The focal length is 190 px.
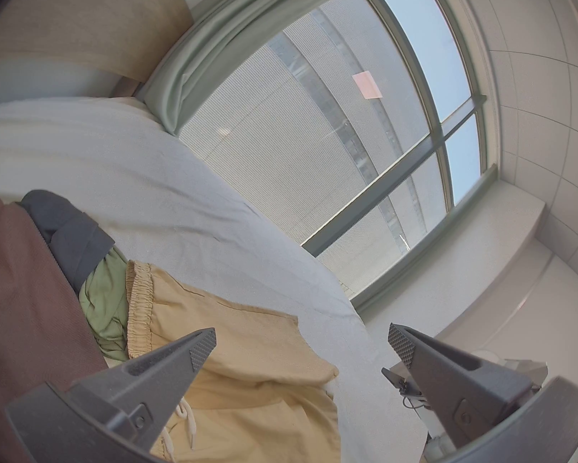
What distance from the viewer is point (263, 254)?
0.746m

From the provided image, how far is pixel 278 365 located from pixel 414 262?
2097 millimetres

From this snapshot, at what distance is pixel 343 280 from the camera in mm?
1908

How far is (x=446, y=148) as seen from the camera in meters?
1.359

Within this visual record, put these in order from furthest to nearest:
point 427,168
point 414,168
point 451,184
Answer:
point 451,184
point 427,168
point 414,168

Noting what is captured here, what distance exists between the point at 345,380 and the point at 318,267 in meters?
0.927

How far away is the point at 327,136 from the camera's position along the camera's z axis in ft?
3.930

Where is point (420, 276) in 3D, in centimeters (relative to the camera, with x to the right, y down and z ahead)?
(148.0, 50.1, 176.6)

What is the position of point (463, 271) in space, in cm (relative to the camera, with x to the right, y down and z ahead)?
(185.4, 41.6, 146.8)

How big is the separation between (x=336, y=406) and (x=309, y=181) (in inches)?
50.59

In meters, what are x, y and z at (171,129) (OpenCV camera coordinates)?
(-0.595, -0.514, 0.786)

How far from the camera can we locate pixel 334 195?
146.3 centimetres

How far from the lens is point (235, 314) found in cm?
37.7

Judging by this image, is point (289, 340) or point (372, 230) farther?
point (372, 230)

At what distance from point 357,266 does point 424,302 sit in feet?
2.830

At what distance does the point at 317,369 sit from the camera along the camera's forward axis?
0.368 m

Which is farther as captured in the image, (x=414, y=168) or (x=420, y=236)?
(x=420, y=236)

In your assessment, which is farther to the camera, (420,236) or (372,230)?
(420,236)

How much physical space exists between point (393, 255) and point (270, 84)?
2.030 metres

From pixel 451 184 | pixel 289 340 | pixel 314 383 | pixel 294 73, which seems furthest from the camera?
pixel 451 184

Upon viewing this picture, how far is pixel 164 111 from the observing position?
2.303 ft

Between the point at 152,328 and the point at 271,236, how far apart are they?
2.790 feet

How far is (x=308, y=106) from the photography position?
1058 mm
